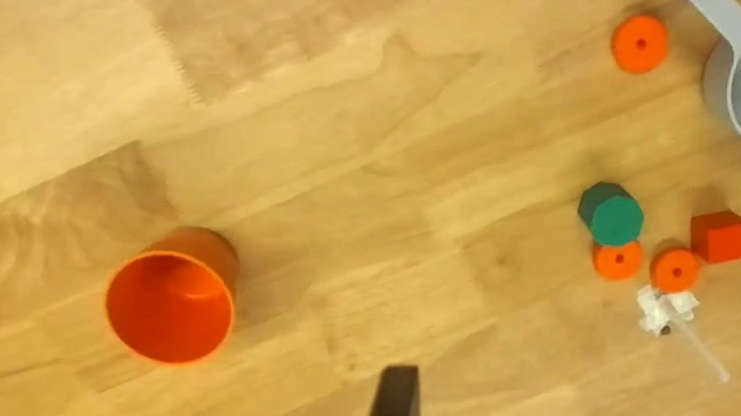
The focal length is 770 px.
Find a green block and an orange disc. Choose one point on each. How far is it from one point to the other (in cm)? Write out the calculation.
Green block: pixel (609, 209), depth: about 53.6 cm
Orange disc: pixel (641, 34), depth: about 52.1 cm
Difference across the image: about 11.8 cm
Depth difference = 53.6 - 52.1 = 1.5 cm
Distance = sqrt(difference across the image^2 + depth difference^2) = sqrt(11.8^2 + 1.5^2) = 11.9 cm
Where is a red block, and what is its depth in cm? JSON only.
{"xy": [721, 230], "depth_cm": 55.8}
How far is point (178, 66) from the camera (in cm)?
50.1
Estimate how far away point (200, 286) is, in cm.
54.7
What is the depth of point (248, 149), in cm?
52.6
